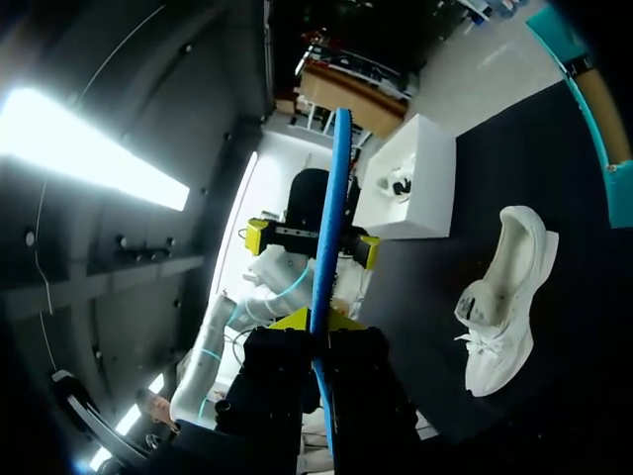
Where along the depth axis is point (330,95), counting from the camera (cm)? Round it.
294
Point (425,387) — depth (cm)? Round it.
32
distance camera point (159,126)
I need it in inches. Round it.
81
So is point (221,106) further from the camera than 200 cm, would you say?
yes
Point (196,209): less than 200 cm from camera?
no
